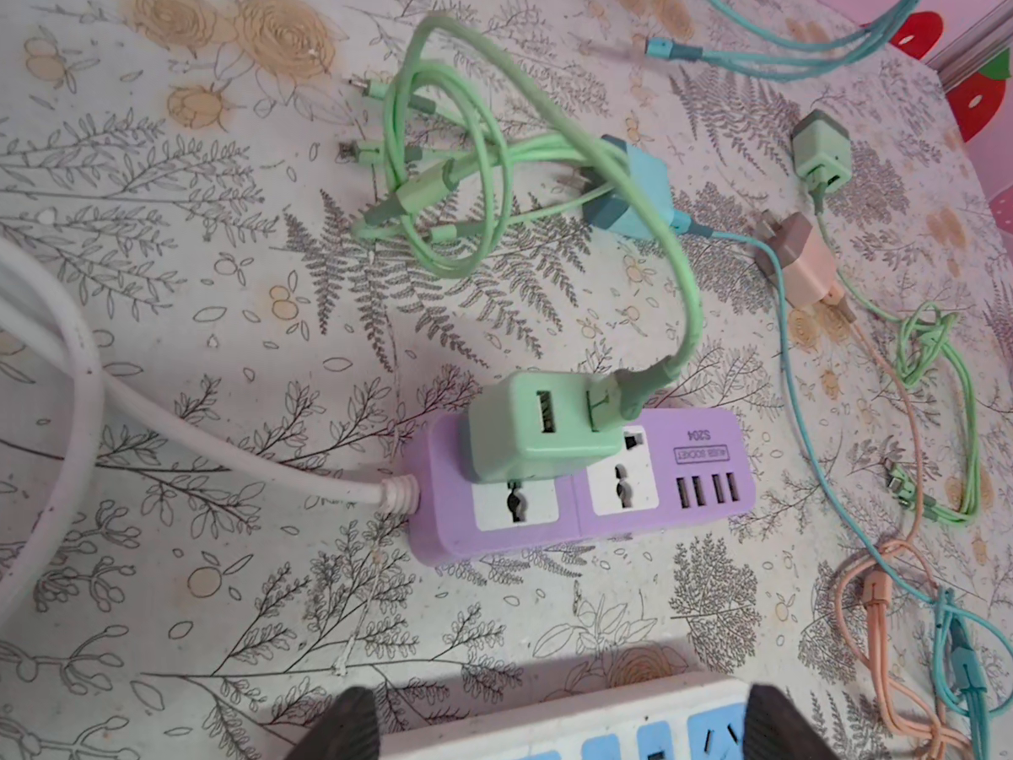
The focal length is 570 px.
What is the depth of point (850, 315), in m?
0.402
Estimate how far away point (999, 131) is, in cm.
70.1
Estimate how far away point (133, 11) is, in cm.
22.2
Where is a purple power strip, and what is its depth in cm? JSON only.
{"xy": [566, 492], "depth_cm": 22.0}
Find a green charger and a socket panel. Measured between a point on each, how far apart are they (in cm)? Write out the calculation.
Green charger: pixel (537, 428), depth ≈ 16.8 cm
Socket panel: pixel (622, 476), depth ≈ 24.1 cm
Difference across the image ≈ 4.0 cm
Depth difference = 24.1 − 16.8 = 7.3 cm
Straight-line distance = √(difference across the image² + depth difference²) = √(4.0² + 7.3²) = 8.3 cm
